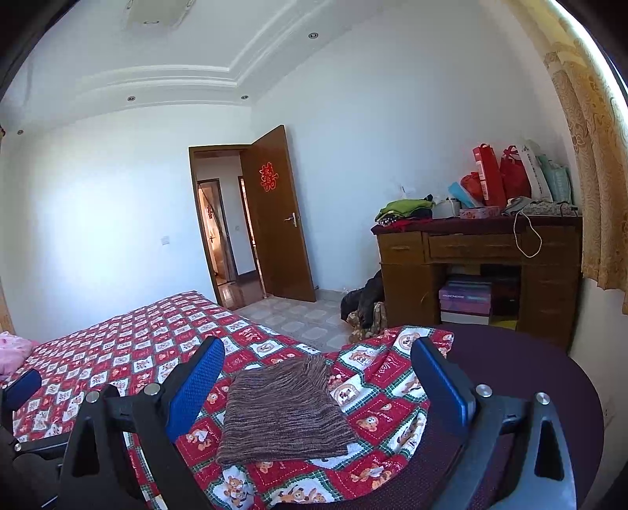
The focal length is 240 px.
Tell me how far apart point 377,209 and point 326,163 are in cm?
70.4

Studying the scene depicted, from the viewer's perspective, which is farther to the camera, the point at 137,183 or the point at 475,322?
the point at 137,183

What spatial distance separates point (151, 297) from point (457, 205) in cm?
282.9

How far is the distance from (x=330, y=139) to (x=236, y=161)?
103.87 inches

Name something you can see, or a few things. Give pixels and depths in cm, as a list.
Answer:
- bedspread (130, 353): 67.7 cm
- dark round seat (510, 373): 30.7 cm

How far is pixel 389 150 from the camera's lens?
5.337 feet

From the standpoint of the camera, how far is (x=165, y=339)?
2.621 ft

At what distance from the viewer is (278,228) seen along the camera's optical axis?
2808mm

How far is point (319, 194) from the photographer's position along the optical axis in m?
2.305

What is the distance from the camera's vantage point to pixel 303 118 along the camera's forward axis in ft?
7.163

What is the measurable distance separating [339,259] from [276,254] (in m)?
0.979

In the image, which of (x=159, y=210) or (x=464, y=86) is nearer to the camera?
(x=464, y=86)

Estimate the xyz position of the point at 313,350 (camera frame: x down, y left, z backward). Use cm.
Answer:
(21.4, 1.1, -61.4)

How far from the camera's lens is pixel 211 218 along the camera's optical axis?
4.077m

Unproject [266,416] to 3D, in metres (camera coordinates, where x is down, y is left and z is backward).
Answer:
(0.244, 0.084, -0.342)

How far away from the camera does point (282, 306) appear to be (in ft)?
9.164

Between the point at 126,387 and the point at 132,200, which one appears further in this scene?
the point at 132,200

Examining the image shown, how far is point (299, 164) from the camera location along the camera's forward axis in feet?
7.907
